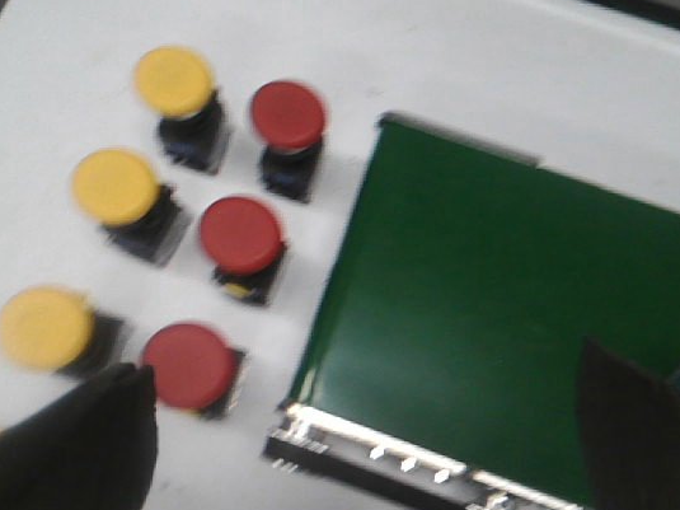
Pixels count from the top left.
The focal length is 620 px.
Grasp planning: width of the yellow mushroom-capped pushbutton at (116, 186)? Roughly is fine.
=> 4 cm
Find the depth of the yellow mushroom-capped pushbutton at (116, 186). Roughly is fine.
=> 29 cm
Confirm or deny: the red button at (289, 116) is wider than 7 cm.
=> no
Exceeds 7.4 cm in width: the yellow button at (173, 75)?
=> no
